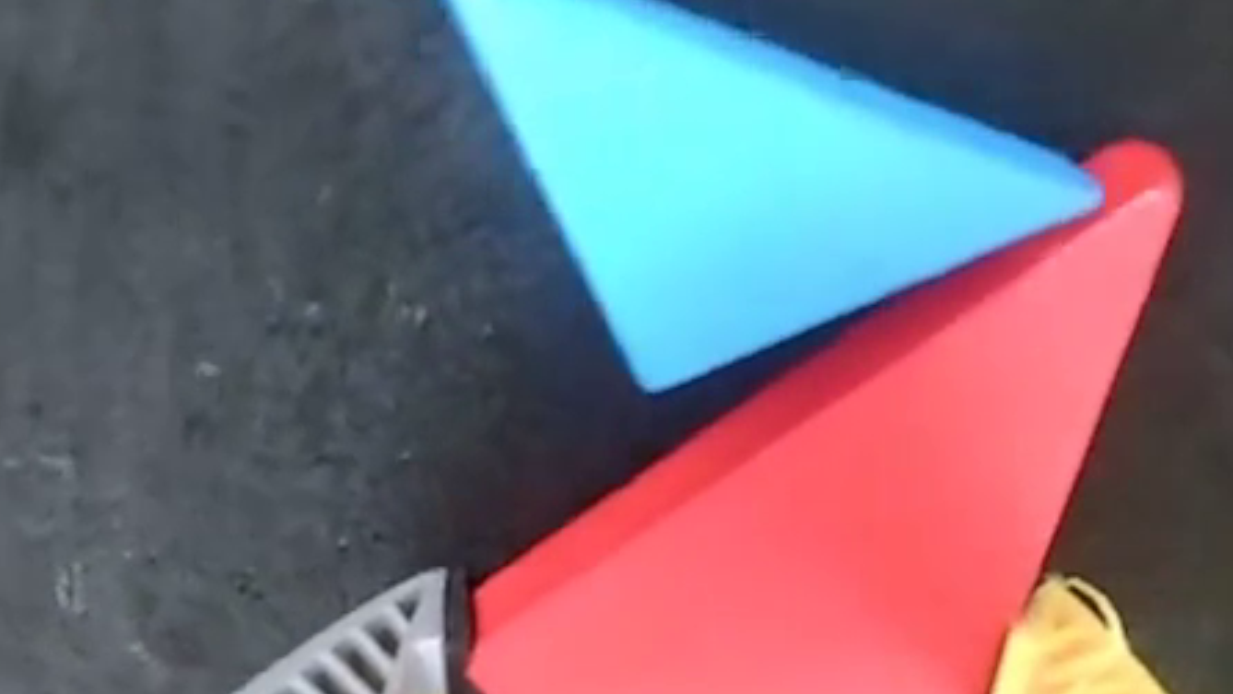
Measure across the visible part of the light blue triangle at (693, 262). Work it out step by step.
True size ≈ 2.5 cm
Edge pixels: (644, 389), (776, 49)
Apparent size = sqrt((776 - 644)^2 + (389 - 49)^2) = 365 px
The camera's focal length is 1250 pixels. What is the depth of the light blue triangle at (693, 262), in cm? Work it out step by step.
Depth = focal length * true size / apparent size = 1250 * 2.5 / 365 = 8.6 cm
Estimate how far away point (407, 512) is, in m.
0.104
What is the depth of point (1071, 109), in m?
0.086
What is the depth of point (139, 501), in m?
0.103
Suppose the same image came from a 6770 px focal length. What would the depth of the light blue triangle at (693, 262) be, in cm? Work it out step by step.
Depth = focal length * true size / apparent size = 6770 * 2.5 / 365 = 46.4 cm
